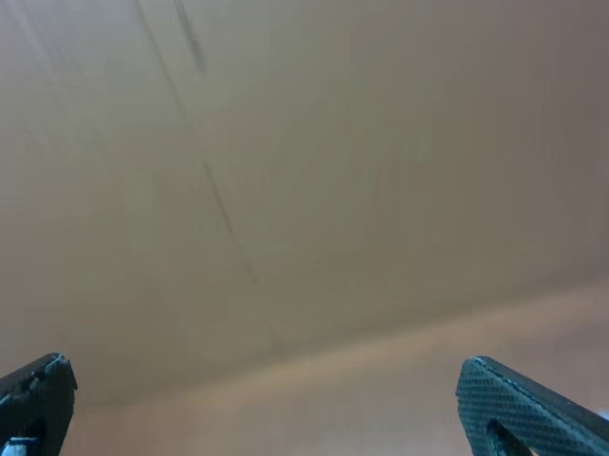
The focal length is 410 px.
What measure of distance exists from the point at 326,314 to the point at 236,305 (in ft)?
0.536

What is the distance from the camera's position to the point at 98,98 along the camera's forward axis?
0.535 meters

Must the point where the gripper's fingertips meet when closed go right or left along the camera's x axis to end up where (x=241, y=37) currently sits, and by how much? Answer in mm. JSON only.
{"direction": "left", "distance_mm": 73}

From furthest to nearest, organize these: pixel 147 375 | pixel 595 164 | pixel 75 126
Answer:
pixel 147 375
pixel 595 164
pixel 75 126

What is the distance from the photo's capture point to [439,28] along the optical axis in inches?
21.85

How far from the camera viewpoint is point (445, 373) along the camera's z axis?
0.674 meters

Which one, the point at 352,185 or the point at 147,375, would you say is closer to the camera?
the point at 352,185

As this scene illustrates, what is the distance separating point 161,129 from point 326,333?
463 mm

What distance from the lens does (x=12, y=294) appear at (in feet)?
2.136

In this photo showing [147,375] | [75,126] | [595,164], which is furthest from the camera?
[147,375]

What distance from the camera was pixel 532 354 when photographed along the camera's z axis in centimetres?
66.4

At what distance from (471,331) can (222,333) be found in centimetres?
43.6

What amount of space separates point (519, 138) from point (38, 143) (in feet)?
2.306

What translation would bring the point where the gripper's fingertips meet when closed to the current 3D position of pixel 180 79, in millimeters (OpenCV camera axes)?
(-157, -235, 444)

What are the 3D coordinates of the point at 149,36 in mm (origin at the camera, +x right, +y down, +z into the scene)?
(-200, -247, 509)

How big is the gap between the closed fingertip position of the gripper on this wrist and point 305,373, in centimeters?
69.6

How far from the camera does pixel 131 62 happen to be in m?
0.521

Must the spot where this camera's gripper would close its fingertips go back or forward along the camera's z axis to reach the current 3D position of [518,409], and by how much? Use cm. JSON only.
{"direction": "back", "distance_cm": 1.7}

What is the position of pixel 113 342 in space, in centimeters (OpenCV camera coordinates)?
(-35.0, 21.0, 72.2)

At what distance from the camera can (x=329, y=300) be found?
29.05 inches

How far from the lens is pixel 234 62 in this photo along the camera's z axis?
1.769ft

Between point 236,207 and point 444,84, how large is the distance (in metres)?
0.346

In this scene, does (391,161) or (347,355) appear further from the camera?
(347,355)

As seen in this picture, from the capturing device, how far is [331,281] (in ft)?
2.363

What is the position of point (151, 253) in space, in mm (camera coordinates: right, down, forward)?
(-250, 43, 651)

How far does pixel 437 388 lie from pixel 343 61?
505 millimetres
